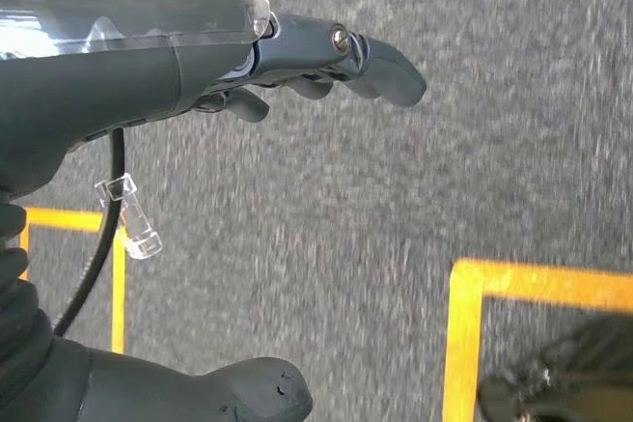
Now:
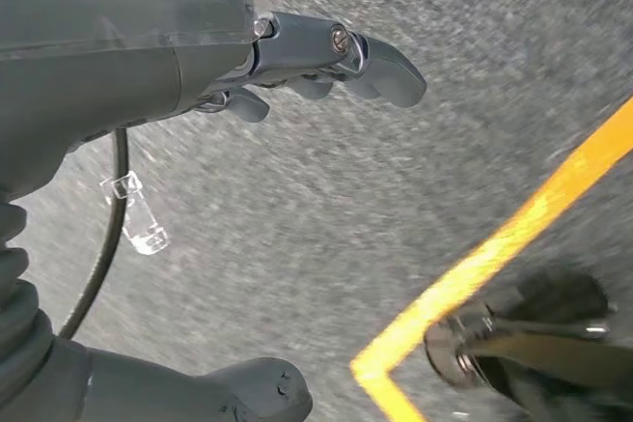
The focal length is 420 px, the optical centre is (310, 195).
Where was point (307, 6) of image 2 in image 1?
hidden
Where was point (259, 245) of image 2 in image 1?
[275, 314]
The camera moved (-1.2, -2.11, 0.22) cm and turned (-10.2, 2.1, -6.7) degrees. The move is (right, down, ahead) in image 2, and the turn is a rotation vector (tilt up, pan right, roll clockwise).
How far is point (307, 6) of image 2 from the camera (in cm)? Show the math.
Same point in image 1: hidden, so can't triangulate
Depth by eye ≈ 60.9 cm
